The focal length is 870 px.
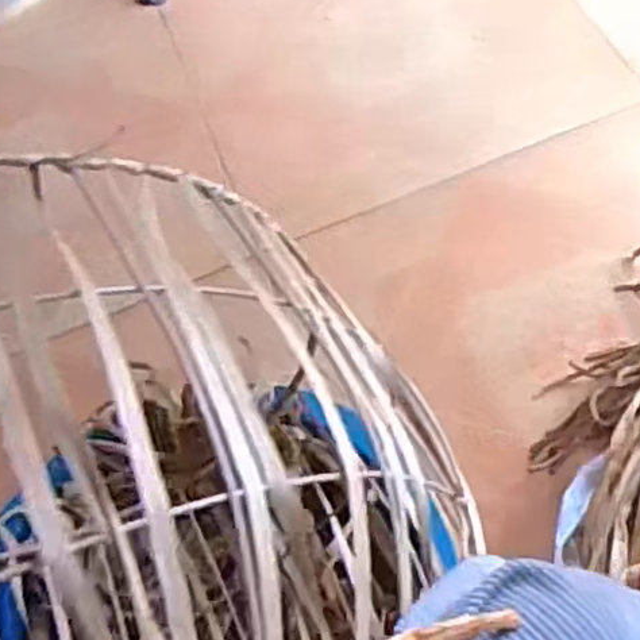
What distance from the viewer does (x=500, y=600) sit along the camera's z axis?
418 mm

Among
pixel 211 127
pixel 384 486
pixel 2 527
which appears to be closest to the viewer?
pixel 2 527

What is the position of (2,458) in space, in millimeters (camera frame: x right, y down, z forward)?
(-126, 56, 377)

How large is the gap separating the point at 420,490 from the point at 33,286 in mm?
222

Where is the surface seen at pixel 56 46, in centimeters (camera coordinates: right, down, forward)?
(-39.2, -41.7, 141.0)

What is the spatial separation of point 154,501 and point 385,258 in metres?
0.758

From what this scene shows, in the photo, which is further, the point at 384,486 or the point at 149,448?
the point at 384,486

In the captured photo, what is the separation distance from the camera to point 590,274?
40.82 inches

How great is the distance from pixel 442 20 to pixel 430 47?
0.057 m

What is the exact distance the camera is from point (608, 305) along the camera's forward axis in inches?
39.71

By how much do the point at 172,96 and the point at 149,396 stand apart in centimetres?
97.9

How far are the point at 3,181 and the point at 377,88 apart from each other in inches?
37.34

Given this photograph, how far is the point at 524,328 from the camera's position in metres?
1.000

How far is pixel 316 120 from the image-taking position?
1316 mm

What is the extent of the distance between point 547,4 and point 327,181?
509mm

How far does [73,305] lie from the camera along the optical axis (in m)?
0.435

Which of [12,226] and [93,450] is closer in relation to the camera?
[93,450]

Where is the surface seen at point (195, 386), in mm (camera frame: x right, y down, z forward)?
(-56, 32, 423)

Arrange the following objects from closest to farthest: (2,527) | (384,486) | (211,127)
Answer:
(2,527) → (384,486) → (211,127)

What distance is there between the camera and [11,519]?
0.364 meters

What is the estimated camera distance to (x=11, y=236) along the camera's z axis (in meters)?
0.464

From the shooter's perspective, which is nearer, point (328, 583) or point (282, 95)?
point (328, 583)

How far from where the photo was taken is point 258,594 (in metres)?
0.387
